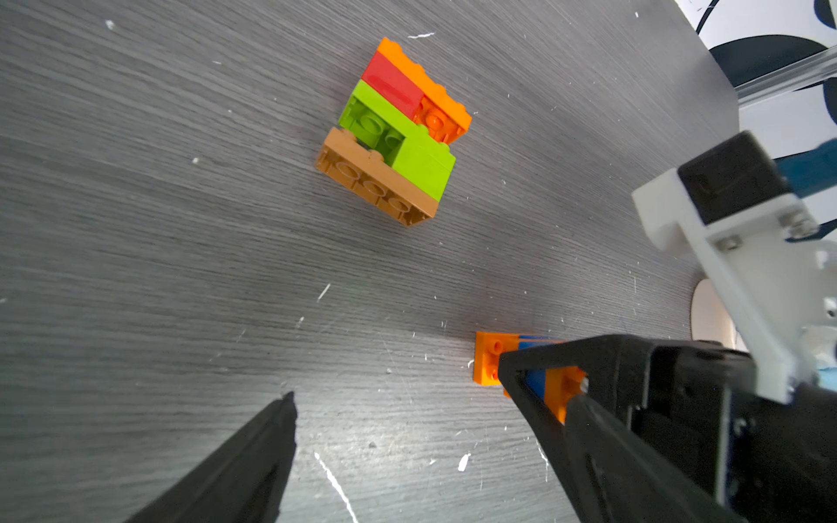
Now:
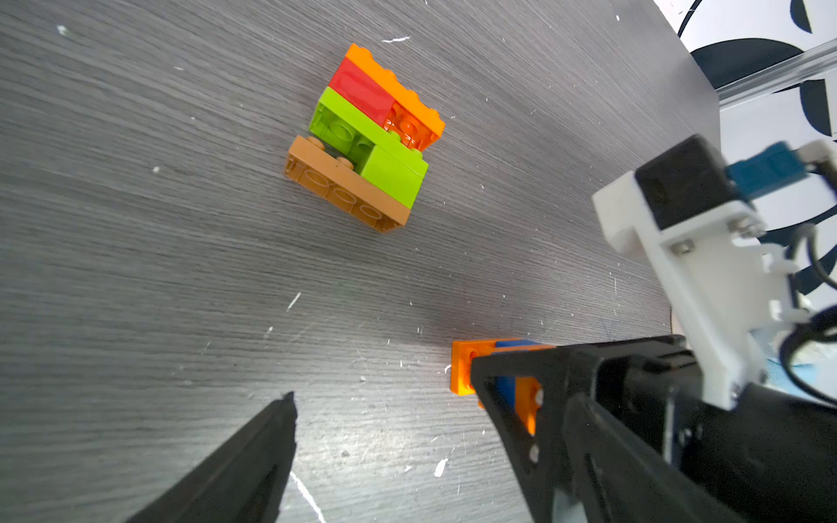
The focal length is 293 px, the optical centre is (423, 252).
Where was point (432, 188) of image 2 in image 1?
[455, 183]
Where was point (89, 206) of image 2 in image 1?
[134, 195]
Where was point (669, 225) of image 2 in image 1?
[715, 220]
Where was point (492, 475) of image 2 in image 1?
[514, 472]
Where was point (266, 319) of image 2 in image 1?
[297, 309]
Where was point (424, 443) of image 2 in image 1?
[448, 437]
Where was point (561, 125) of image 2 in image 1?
[581, 122]
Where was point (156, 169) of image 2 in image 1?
[195, 160]
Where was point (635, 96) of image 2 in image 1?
[654, 94]
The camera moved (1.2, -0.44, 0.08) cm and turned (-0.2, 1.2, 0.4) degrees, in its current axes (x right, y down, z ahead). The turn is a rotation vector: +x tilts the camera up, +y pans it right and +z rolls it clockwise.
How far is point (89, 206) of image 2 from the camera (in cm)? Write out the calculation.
Match in image 1: (134, 195)
Lens distortion: small
Corrected for the turn = (134, 195) rotated by (0.2, -1.2, -0.4) degrees = (121, 195)
Shift in x = 121 - 89 = 32 px
Pixels from centre = 121 - 423 = -302 px
Depth = (focal length * move right - pixels from centre * move ahead) / shift = (293 * 1.2 - (-302) * 0.08) / 32 = (351.6 - (-24.16)) / 32 = 375.76 / 32 = 11.7 cm
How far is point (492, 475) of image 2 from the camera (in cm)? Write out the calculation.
Match in image 1: (514, 472)
Lens distortion: small, but non-square pixels can throw off triangulation
Estimated depth: about 21.3 cm
